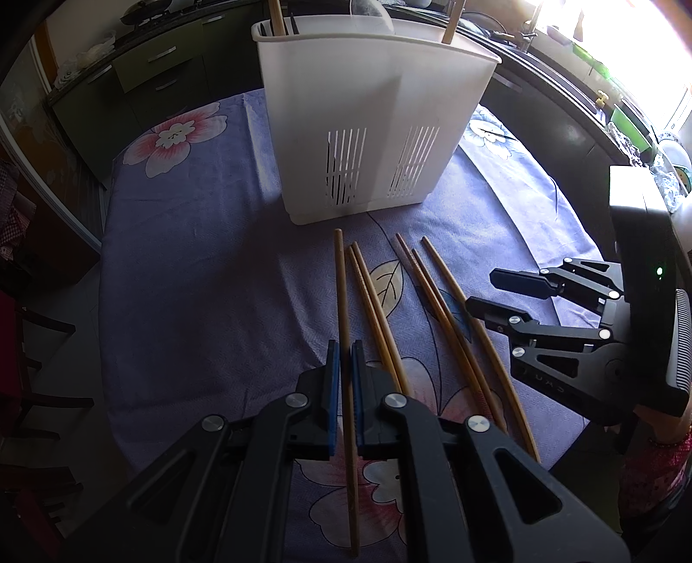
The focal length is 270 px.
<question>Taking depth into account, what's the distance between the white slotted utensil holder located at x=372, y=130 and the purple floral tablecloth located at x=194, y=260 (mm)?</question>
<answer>I'd say 173 mm.</answer>
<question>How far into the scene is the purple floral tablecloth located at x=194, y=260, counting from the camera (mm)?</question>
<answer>The purple floral tablecloth located at x=194, y=260 sits about 203 mm away.</answer>
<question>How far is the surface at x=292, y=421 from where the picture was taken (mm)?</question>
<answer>It's about 72 mm away.</answer>
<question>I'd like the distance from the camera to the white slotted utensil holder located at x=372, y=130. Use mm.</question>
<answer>About 142 mm.</answer>
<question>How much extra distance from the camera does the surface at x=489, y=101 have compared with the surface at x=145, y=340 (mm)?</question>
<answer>382 mm more distance.</answer>
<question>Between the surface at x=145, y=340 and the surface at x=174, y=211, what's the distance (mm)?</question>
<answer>Around 129 mm.</answer>
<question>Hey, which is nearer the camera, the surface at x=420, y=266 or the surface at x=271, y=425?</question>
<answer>It looks like the surface at x=271, y=425 is nearer.</answer>
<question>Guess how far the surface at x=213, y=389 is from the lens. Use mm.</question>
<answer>Roughly 165 mm.</answer>
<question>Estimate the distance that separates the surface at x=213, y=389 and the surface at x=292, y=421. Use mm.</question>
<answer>~126 mm</answer>
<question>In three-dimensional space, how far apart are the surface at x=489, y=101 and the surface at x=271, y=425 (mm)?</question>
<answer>About 871 mm.</answer>
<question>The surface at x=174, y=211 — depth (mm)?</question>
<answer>Around 221 mm.</answer>
